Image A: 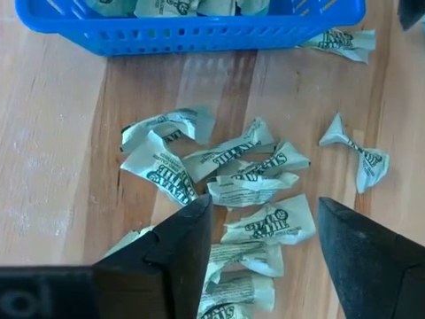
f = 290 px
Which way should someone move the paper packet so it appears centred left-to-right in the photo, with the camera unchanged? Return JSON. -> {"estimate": "left"}
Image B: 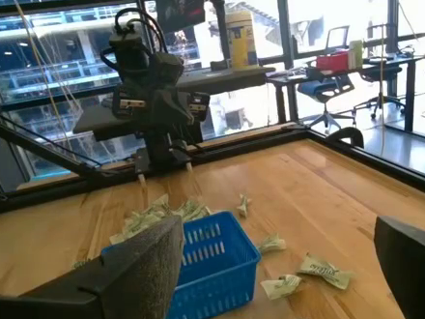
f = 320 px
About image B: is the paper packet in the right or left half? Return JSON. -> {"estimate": "right"}
